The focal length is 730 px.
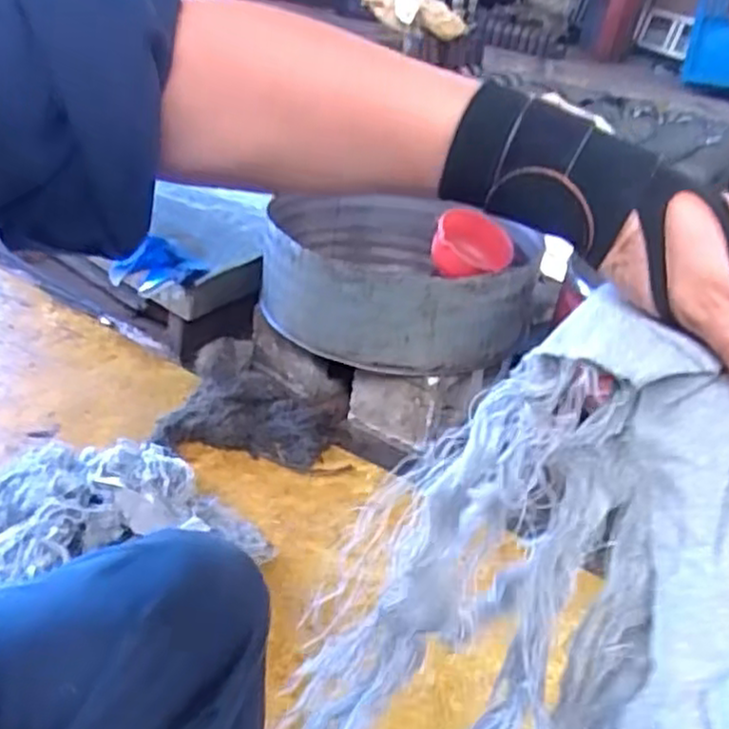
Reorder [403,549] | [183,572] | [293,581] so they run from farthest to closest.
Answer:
[293,581] > [183,572] > [403,549]

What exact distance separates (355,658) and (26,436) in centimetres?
108.2

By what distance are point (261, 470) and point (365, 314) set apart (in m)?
0.345

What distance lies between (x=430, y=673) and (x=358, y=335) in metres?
0.566

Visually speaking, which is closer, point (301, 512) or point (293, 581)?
point (293, 581)

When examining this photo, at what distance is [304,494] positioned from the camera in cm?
128.8

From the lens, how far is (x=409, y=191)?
338 millimetres

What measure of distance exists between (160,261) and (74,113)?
4.132ft

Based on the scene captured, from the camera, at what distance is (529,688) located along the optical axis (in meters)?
0.352

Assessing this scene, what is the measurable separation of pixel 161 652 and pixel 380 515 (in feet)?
0.570

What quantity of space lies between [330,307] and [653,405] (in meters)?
0.998

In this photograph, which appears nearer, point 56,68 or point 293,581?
point 56,68

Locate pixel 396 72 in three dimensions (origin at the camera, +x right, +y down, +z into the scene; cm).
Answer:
(1.4, -12.2, 30.4)

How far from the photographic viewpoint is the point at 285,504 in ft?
4.180

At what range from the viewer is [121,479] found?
1.079m

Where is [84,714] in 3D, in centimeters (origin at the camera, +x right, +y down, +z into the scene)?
(-16.8, 20.9, 44.3)

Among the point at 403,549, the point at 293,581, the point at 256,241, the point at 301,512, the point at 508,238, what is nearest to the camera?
the point at 403,549

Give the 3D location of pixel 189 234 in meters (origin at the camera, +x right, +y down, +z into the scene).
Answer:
(-0.434, -0.324, 1.830)

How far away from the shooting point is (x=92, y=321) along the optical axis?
168.9 cm

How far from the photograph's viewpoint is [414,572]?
1.263ft

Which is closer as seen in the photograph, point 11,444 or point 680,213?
point 680,213

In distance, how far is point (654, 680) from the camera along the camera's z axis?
0.319 m

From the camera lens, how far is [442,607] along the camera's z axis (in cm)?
38.9
